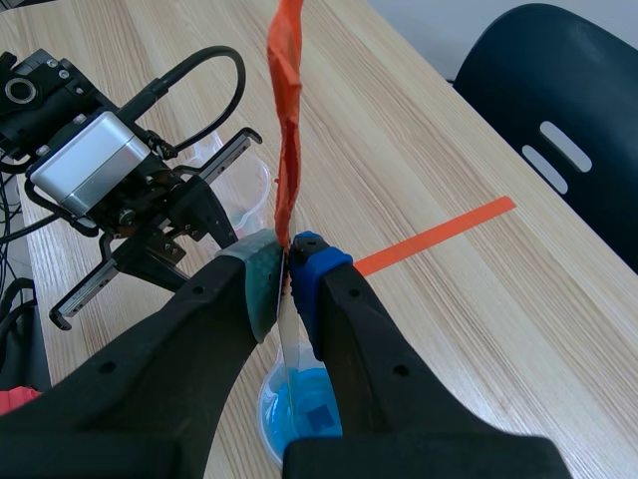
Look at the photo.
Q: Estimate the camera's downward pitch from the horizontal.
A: 60°
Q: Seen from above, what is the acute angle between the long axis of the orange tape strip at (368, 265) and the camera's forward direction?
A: 61°
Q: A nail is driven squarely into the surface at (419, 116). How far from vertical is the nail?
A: 0°
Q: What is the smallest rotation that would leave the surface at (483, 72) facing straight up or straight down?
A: 76°
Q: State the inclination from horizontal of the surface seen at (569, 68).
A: 45°
